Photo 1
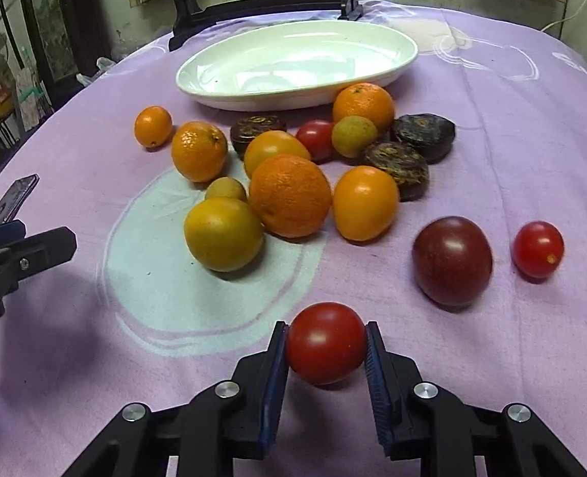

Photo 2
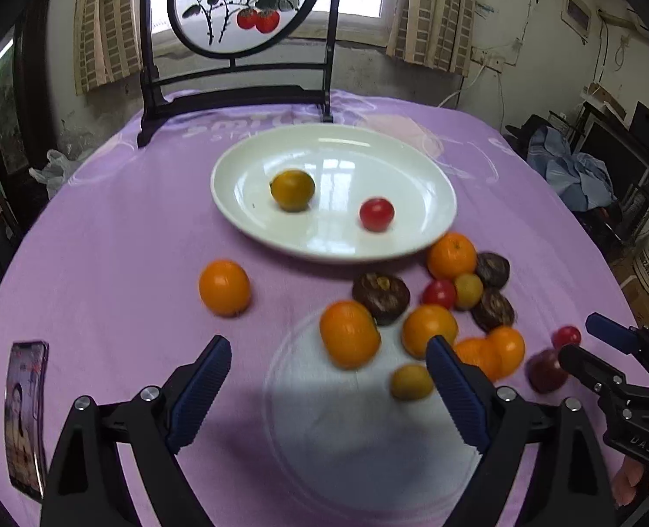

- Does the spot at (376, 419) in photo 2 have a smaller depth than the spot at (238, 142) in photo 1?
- yes
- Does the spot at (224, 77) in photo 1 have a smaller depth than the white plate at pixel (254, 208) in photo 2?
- no
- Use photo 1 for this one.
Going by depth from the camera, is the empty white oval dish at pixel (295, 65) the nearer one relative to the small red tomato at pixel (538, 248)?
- no
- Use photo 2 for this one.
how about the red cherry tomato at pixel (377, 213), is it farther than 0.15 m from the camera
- yes
